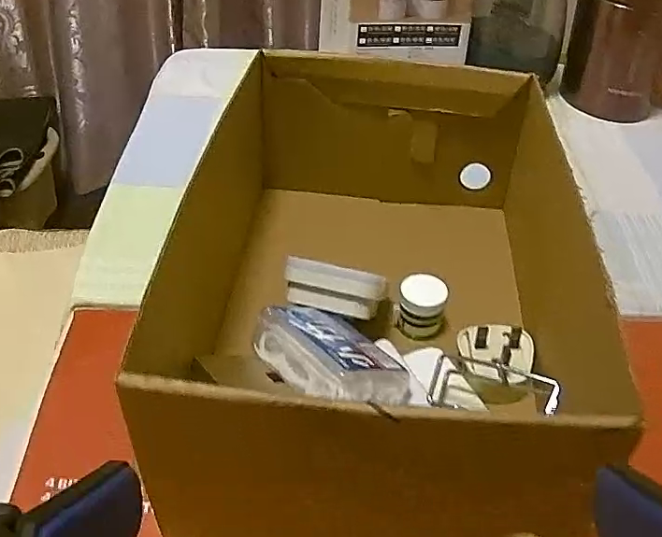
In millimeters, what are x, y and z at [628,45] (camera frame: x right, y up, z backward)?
(320, 247, -684)

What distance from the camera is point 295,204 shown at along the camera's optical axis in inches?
22.82

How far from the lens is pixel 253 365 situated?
397 mm

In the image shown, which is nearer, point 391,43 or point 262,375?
point 262,375

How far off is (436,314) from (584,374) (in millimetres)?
137

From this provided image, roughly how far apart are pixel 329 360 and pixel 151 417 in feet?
0.395

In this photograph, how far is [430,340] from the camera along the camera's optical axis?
46.6cm

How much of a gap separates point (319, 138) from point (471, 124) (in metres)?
0.123

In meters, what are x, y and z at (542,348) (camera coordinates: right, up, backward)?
(0.131, -0.049, -0.417)

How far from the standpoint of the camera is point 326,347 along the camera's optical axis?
376 mm

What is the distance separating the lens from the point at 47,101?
169.7 cm

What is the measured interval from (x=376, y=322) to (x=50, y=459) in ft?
0.762

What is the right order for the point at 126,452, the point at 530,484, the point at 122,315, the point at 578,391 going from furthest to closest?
1. the point at 122,315
2. the point at 126,452
3. the point at 578,391
4. the point at 530,484

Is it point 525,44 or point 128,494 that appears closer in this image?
point 128,494

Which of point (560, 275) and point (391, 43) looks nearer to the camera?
point (560, 275)

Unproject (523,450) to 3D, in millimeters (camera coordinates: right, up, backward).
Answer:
(76, -72, -263)

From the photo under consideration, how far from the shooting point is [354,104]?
1.752ft

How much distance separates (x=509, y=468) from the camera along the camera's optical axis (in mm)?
272

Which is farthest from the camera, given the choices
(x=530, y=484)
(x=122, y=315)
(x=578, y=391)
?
(x=122, y=315)

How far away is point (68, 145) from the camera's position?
5.939 feet

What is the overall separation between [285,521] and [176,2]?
4.922ft

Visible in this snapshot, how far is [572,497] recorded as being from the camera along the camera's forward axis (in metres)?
0.285

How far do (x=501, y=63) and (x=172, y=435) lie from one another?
0.592m
